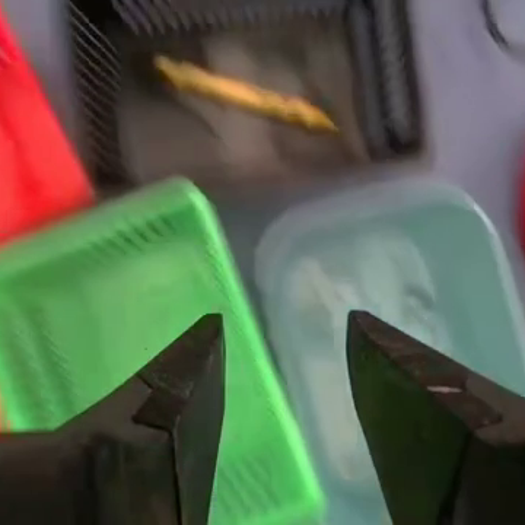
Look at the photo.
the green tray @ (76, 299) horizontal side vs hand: left
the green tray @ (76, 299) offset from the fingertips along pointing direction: 0.14 m
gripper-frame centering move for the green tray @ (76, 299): left by 0.10 m; down by 0.05 m
